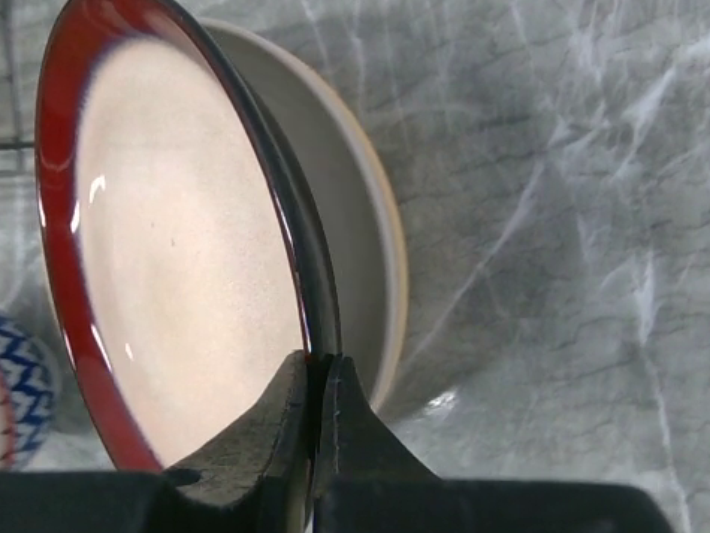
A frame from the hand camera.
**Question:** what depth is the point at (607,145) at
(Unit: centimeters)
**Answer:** 19.8 cm.

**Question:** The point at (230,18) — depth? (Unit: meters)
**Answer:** 0.258 m.

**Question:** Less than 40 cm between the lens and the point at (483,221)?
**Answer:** Yes.

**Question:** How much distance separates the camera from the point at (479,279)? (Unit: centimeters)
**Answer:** 22.4 cm.

